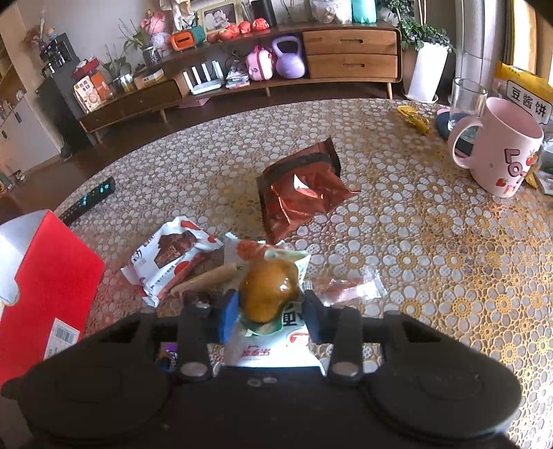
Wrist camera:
Between the crumpled brown foil bag at (301, 190) and the black remote at (88, 200), the distance is 37.5 cm.
Given point (84, 265) and the crumpled brown foil bag at (301, 190), the farther one from the lens is point (84, 265).
Along the optical axis, the black remote at (88, 200) lies beyond the round table at (432, 242) by 15.7 cm.
In camera coordinates, point (185, 232) has a depth of 24.5 cm.
A string stretched from the round table at (432, 242) to point (447, 249) would measure 1.7 cm.
Looking at point (447, 249) and the white-and-green wrapper at (268, 290), the one further back is point (447, 249).
In this image, the depth of point (367, 349) is roughly 16.9 cm.
Of point (159, 46) and point (280, 359), nearest the camera position is point (280, 359).
